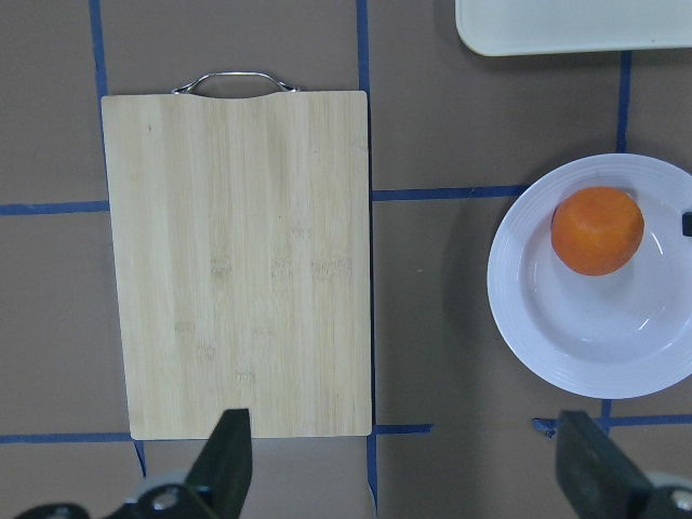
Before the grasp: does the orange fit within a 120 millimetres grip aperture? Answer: yes
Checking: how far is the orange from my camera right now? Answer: 436 millimetres
